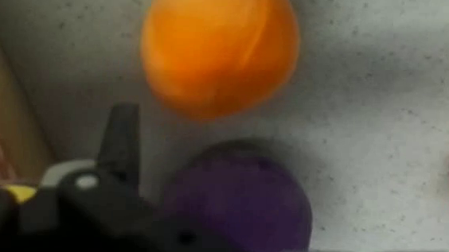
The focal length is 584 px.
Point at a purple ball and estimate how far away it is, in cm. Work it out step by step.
Location: (244, 202)
Edge pixels: (184, 164), (312, 227)
Size in the image = √((312 - 184)² + (227 - 164)²) = 143 px
Real size ≈ 5.9 cm
Distance from the camera = focal length × real size / size in the image = 584 × 5.9 / 143 = 24.1 cm
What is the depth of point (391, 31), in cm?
22.9
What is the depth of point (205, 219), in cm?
22.5
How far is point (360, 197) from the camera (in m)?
0.281
